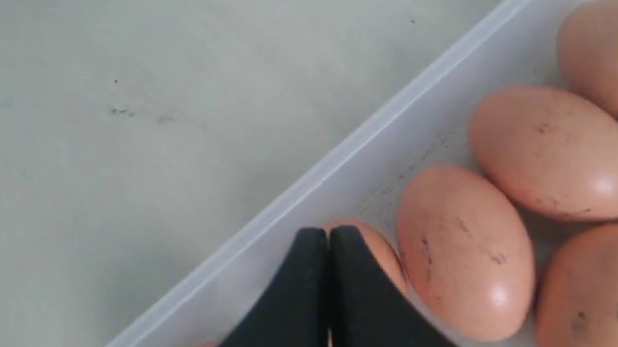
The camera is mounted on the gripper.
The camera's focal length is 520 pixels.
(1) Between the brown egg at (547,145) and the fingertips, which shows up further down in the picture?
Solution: The fingertips are further down in the picture.
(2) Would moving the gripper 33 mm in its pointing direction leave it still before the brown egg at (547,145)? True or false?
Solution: True.
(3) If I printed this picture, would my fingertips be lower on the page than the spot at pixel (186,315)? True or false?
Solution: False.
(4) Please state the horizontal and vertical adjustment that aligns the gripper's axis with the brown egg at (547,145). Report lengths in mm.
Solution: Roughly 69 mm to the right and 9 mm up.
